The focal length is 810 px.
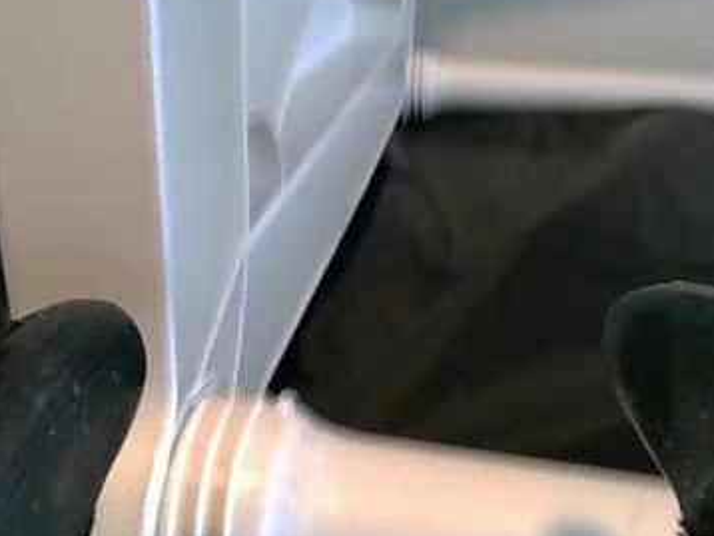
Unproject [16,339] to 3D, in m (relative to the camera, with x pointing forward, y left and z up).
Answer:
(0.080, 0.034, -0.007)

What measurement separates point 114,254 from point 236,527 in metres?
0.055

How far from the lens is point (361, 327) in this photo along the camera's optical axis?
0.265m

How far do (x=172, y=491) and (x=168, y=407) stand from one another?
0.050 feet

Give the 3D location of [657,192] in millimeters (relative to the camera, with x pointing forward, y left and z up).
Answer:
(383, -140, 36)

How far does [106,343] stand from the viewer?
88 mm

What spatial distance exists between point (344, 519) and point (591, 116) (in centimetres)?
40.6

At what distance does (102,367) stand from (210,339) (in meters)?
0.074

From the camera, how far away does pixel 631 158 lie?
431mm

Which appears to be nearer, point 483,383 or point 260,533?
point 260,533

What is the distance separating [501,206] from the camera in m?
0.365

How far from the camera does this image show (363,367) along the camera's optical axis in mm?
242

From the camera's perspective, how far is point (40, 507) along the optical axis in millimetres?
69

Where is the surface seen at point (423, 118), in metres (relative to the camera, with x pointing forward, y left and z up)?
(0.495, -0.041, 0.092)

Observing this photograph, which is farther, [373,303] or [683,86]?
[683,86]

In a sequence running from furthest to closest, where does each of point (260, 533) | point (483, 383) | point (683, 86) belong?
point (683, 86), point (483, 383), point (260, 533)

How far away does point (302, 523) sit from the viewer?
0.152 meters

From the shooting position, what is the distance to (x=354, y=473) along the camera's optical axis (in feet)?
0.511

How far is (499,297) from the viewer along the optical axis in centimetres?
28.3

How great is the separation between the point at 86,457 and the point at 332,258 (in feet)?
0.772

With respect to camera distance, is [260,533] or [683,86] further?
[683,86]

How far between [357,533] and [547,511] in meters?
0.035

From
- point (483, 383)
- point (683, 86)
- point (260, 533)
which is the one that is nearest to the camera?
point (260, 533)
